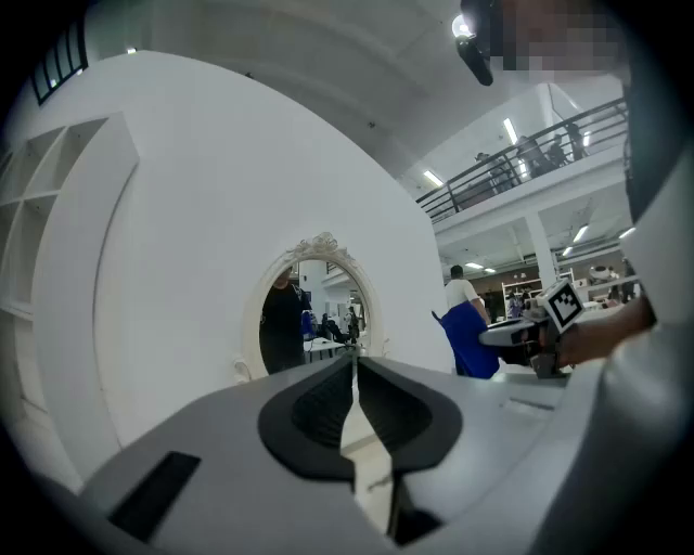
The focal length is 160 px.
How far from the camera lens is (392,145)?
3.870 m

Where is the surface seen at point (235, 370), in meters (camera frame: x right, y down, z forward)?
(-0.372, 0.308, 0.427)

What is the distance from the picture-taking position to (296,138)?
738 mm

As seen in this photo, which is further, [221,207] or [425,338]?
[425,338]

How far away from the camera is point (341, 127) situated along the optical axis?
3.495m

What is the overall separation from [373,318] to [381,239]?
44.7 cm

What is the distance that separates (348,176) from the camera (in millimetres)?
881

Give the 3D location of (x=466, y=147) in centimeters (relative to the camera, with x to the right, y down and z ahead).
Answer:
(298.9, -328.7, 300.3)

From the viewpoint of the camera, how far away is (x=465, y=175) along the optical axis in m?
2.613

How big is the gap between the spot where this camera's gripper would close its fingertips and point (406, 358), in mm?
849

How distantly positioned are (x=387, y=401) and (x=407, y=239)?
1.091 metres

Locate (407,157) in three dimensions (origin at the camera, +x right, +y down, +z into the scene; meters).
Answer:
(1.612, -3.342, 3.884)

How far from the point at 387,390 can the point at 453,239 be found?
349.9 centimetres

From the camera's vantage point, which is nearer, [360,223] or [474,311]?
[474,311]

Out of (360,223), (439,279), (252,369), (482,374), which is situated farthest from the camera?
(439,279)

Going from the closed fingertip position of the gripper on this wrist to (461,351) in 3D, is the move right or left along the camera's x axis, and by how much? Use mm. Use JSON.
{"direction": "right", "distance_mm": 200}

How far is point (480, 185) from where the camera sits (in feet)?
7.904

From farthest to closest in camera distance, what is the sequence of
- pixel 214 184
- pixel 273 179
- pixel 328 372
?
pixel 273 179, pixel 214 184, pixel 328 372

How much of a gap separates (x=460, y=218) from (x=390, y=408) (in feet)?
11.125

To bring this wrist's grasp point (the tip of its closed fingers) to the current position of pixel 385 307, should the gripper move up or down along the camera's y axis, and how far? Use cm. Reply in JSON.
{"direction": "down", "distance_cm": 10.4}

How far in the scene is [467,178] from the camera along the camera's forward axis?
107.72 inches

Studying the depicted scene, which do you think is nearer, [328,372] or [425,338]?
[328,372]

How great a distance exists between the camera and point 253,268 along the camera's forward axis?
529 millimetres

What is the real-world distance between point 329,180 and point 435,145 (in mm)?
4491

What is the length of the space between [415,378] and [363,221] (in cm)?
86.1

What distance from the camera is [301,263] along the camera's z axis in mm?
614

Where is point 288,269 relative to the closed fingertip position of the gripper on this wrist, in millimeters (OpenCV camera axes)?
(-231, -78, 468)
